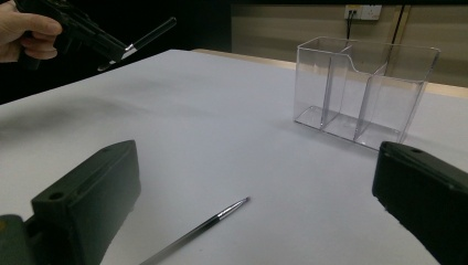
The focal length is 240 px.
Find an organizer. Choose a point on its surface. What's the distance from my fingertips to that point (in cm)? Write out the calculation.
Where the fingertips would meet: at (252, 150), depth ≈ 11.2 cm
Organizer: at (361, 78), depth ≈ 24.0 cm
Ahead = object depth − fingertip depth = 24.0 − 11.2 = 12.8 cm
Right of the fingertips ≈ 12.1 cm
Down from the fingertips ≈ -6.2 cm
Straight-line distance = √(ahead² + right² + down²) = √(12.8² + 12.1² + (-6.2)²) = 18.7 cm
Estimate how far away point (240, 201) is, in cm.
22.0
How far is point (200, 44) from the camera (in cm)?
125.6
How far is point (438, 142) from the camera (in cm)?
27.0
